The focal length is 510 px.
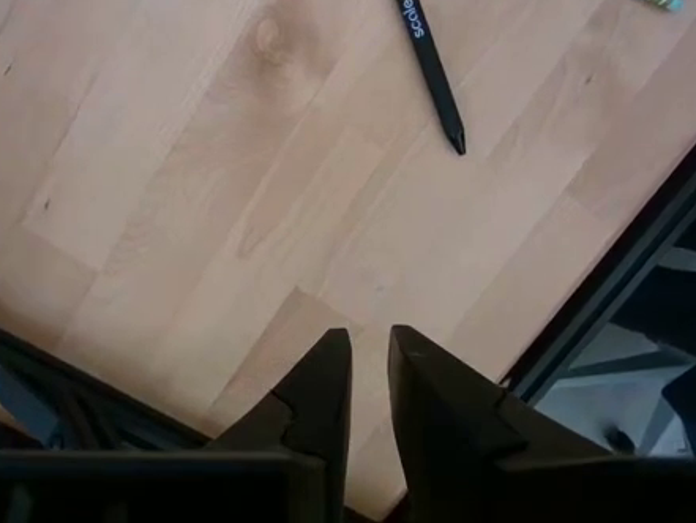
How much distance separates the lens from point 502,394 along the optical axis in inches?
2.89

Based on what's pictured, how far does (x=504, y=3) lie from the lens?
260 millimetres

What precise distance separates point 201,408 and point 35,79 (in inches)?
7.84

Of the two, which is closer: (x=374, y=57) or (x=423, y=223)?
(x=374, y=57)

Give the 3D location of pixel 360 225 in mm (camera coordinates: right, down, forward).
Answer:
(6, -20, 283)

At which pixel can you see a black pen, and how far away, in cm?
[422,49], 25.4 cm

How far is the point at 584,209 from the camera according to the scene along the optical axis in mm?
300

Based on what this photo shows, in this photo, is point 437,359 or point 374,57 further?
point 374,57

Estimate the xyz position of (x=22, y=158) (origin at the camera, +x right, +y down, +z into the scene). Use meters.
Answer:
(-0.165, -0.052, 0.246)

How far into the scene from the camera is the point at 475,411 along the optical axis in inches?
2.68

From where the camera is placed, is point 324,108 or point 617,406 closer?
point 324,108

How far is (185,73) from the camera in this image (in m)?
0.246

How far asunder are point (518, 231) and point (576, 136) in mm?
59

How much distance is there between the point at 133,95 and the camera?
0.245m

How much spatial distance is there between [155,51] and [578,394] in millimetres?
1277

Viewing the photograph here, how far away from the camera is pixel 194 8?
0.783ft

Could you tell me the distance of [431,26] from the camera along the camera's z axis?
257 millimetres

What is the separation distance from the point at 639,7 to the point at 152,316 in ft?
1.000
